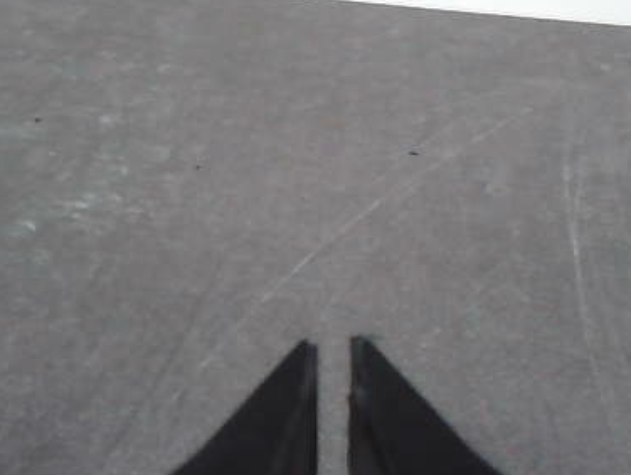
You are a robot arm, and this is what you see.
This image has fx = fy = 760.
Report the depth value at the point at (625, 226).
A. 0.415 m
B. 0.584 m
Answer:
A.
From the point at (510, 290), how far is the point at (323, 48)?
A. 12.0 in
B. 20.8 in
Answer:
A.
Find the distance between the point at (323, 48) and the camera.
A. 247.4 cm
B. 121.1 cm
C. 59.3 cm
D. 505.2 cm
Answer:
C.
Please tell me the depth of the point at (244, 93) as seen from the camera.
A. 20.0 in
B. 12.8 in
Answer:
A.
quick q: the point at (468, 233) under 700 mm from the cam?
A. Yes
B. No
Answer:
A.
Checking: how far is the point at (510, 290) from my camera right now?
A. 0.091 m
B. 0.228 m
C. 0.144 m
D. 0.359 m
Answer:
D.
